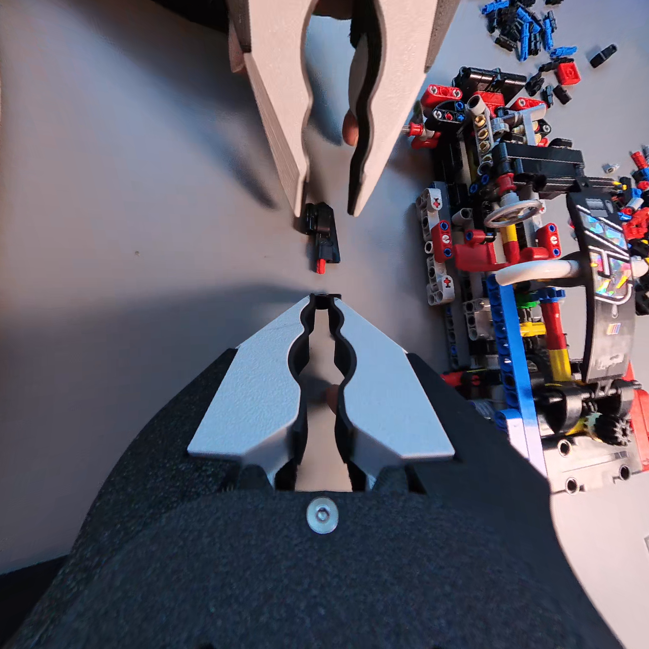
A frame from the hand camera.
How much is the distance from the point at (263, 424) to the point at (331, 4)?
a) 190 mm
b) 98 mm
a
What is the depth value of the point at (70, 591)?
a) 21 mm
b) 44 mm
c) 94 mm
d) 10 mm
b
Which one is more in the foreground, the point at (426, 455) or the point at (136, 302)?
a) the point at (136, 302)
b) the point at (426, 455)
b
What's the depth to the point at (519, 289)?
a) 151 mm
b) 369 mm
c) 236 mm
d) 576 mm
a
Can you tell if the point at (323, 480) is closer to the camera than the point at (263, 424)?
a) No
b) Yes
a
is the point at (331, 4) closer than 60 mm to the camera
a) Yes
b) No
b
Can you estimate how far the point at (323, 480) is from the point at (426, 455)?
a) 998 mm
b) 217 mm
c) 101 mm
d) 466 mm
c
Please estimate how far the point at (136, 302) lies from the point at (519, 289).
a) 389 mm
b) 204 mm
b
